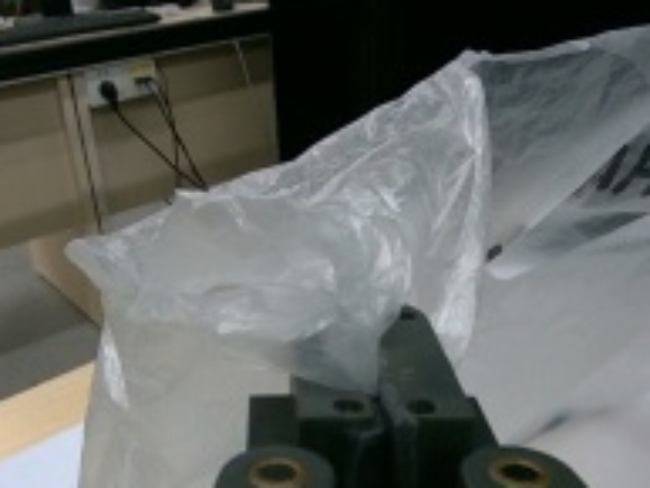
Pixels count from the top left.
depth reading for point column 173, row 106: 70.4 inches
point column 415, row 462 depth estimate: 3.1 inches
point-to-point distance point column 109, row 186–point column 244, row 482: 70.0 inches
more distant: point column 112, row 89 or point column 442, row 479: point column 112, row 89
